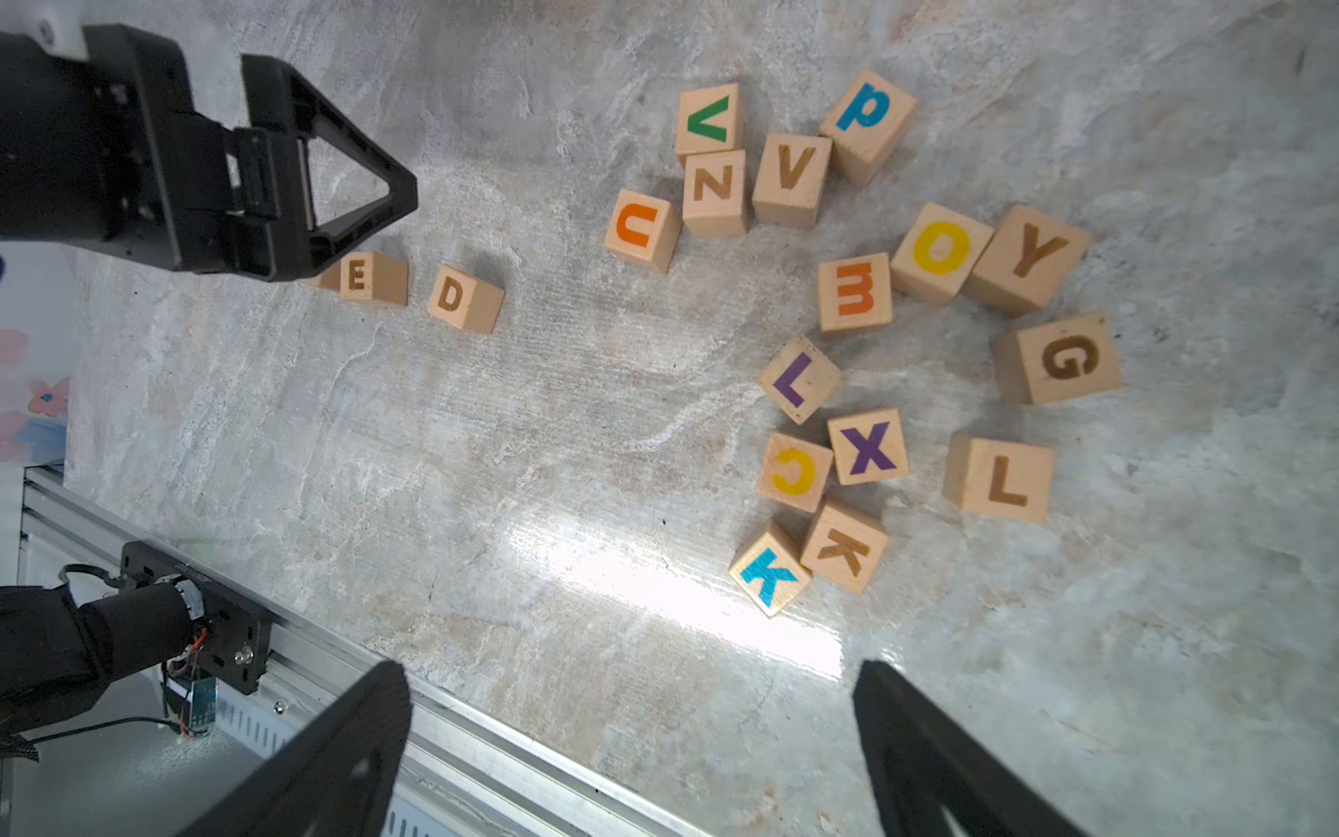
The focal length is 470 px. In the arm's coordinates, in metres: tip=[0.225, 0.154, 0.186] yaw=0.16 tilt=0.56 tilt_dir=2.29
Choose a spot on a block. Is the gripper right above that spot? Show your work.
Block: at (1034, 251)
Where the gripper would land: (745, 517)
Error right in the picture ≈ 0.121 m
Error up in the picture ≈ 0.115 m
Picture right, in the arm's axes = (cos(yaw), sin(yaw)) = (cos(0.16), sin(0.16)) = (0.987, 0.159)
Picture up, in the arm's axes = (-sin(yaw), cos(yaw)) = (-0.159, 0.987)
Move = error right × picture right + error up × picture up = 0.121 × (0.987, 0.159) + 0.115 × (-0.159, 0.987) = (0.101, 0.133) m
Goal = tip + move = (0.225, 0.154) + (0.101, 0.133) = (0.326, 0.287) m
Length of the move = √(0.101² + 0.133²) = 0.167 m
Lined up (within 0.02 m)? 0.167 ≥ 0.02, so no
